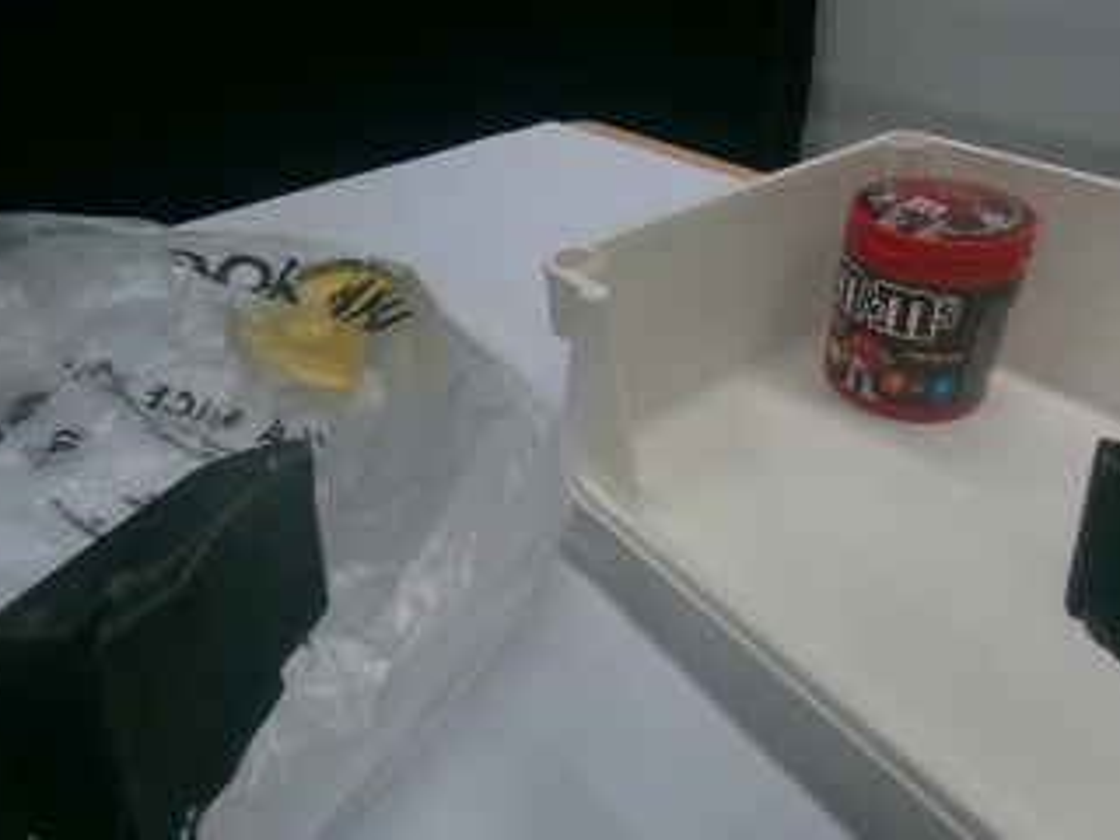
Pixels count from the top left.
The can is roughly 6 centimetres across.
Tip to tip, the can measures about 9 centimetres.
As for the can and the bag, the farther away is the bag.
